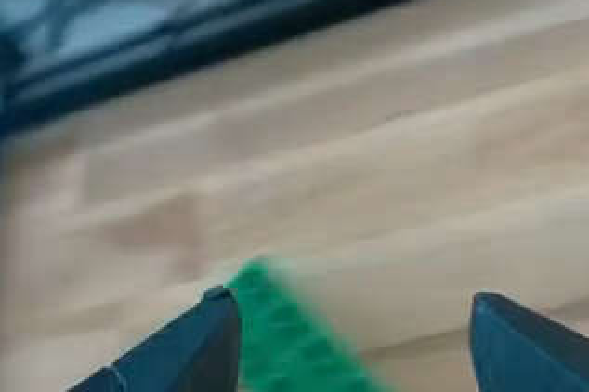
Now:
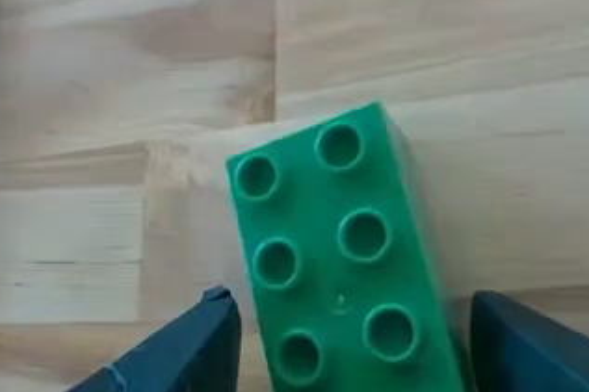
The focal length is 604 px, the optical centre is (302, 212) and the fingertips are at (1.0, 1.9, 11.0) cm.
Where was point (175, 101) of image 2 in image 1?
[133, 274]
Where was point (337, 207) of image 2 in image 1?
[259, 309]
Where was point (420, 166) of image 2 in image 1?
[306, 286]
